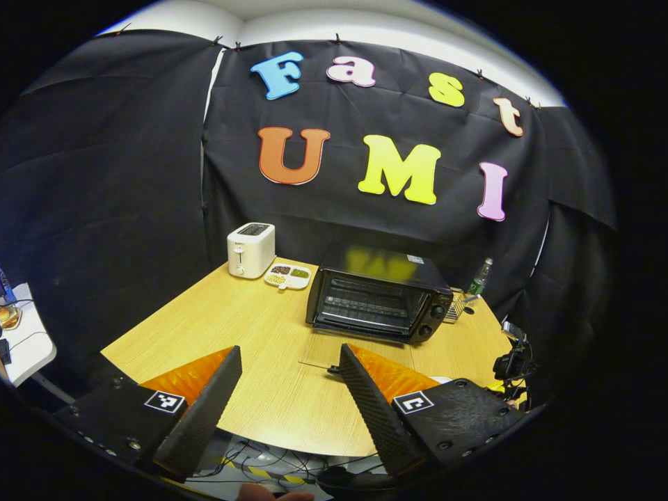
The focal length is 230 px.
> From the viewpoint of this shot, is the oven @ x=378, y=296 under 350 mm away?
nope
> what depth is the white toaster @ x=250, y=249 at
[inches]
About 25.9 in.
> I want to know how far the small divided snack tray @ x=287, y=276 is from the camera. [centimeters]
I'd say 74.6 cm.
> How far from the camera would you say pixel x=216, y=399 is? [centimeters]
The camera is 7.7 cm from pixel x=216, y=399.
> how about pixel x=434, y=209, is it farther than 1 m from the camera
nope
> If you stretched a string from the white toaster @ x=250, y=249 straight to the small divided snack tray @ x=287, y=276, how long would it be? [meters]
I get 0.171 m.
